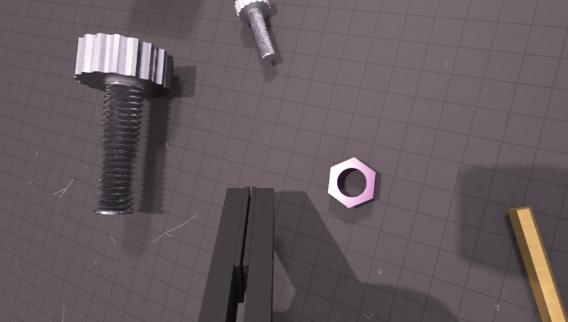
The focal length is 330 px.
Question: After going 2 centimeters forward, am I still short of the bolt near <124, 91>?
Answer: Yep

Question: After going 4 centimeters forward, am I still short of the bolt near <256, 16>?
Answer: Yep

Question: After going 5.8 centimeters forward, am I still short of the spot at pixel <374, 62>?
Answer: Nope

Question: After going 4 centimeters forward, am I still short of the spot at pixel <86, 270>?
Answer: Nope

Question: How far do the fingertips need to slide left or right to match up with the driver bit? Measure in cm. Use a full sentence.
Answer: Lining my fingers up with the driver bit takes a sideways move of 9.0 centimeters right.

Question: What distance is the nut from the robot's fingertips? Measure in cm. Use a full sentence.
Answer: Right now, the nut is 3.3 centimeters from the gripper tips.

Question: Please estimate the fingertips' distance from the spot at pixel <287, 208>. Measure in cm. Use a full sentence.
Answer: The gap between the jaw tips and the spot at pixel <287, 208> is about 2.2 centimeters.

Question: Does the hand's line of travel pass the bolt near <124, 91> at a distance of 3 centimeters or less?
Answer: Nope

